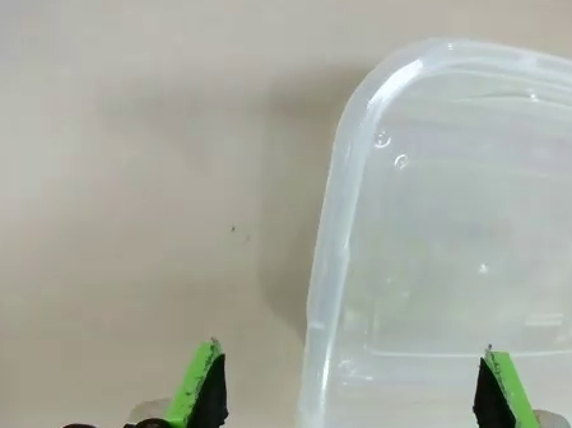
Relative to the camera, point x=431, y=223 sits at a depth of 23 cm.
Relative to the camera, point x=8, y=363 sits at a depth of 24 cm.
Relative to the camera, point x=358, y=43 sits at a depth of 21 cm.
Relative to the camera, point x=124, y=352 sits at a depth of 24 cm.
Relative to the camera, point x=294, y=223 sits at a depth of 23 cm.
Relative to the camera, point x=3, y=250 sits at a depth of 22 cm.
